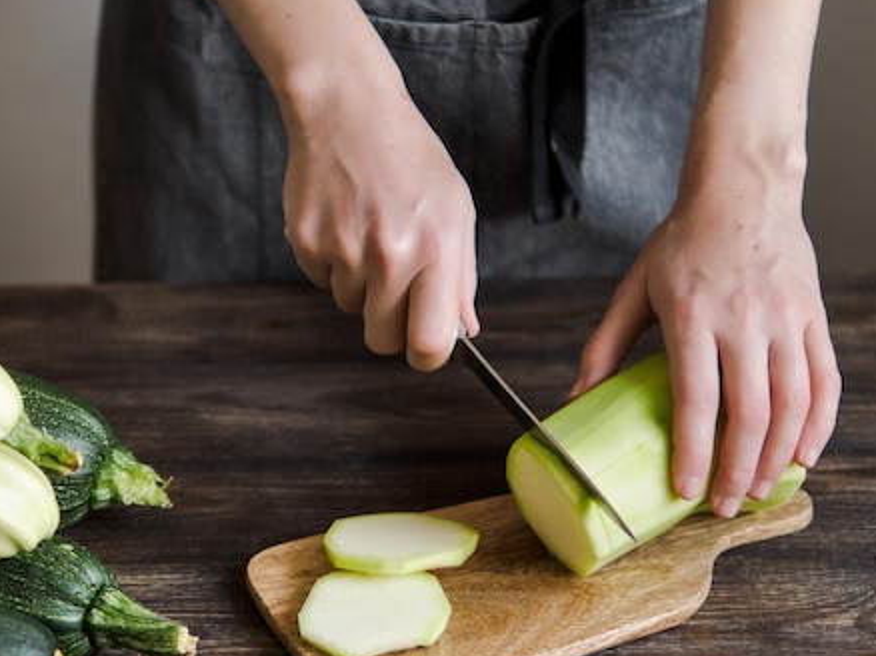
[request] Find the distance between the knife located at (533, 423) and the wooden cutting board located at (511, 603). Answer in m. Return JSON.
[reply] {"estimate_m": 0.10}
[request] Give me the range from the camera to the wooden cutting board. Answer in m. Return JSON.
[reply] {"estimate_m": 1.22}
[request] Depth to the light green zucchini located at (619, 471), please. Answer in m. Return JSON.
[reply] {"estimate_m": 1.22}
